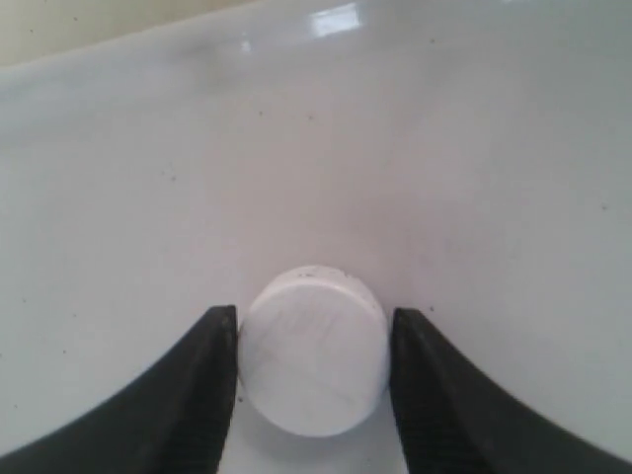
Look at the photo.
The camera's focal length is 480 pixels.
### What distance is pixel (79, 360) from the camera at in millimeters? Format: JSON
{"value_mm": 149}

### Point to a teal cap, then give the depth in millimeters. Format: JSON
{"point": null, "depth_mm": null}

### At which pixel can you see the white tray, and how far away, in millimeters? Format: JSON
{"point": [444, 148], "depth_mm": 128}

